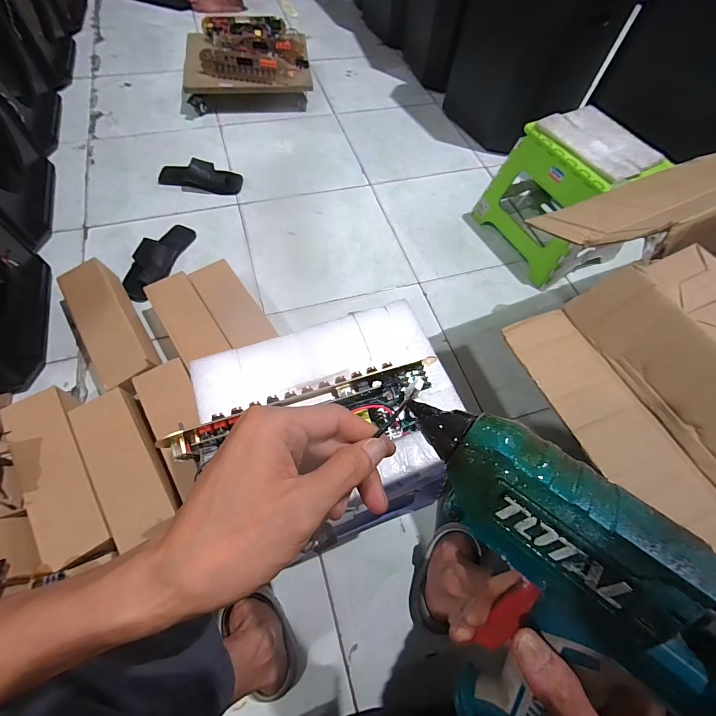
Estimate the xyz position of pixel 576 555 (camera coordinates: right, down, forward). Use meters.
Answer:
(0.092, 0.083, 0.149)

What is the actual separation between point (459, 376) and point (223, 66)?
3.935 ft

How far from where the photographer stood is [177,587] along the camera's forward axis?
0.14 metres

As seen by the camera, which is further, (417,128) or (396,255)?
(417,128)

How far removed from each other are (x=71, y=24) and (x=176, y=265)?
1.25 meters

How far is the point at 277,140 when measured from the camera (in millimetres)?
1146

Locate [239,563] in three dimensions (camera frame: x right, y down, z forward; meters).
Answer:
(-0.049, 0.086, 0.147)

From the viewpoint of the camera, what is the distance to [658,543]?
140 millimetres

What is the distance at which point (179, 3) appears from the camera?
58.50 inches

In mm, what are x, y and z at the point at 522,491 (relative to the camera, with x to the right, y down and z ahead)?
(73, 60, 157)

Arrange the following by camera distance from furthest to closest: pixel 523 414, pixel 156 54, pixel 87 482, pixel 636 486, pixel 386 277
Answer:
pixel 156 54 > pixel 386 277 > pixel 523 414 > pixel 87 482 > pixel 636 486

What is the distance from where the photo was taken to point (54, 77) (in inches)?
44.22

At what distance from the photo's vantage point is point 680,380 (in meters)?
0.39

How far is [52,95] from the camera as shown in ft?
3.70

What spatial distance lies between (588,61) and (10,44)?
169.4 centimetres

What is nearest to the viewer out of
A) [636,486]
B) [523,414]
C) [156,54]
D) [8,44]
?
[636,486]

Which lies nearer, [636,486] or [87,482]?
[636,486]

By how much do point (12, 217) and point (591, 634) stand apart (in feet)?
3.85

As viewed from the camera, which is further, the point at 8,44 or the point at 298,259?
the point at 8,44

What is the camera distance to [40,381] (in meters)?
0.72

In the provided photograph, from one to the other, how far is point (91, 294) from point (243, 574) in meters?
0.79

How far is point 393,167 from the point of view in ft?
3.62

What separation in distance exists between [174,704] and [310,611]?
13.52 inches
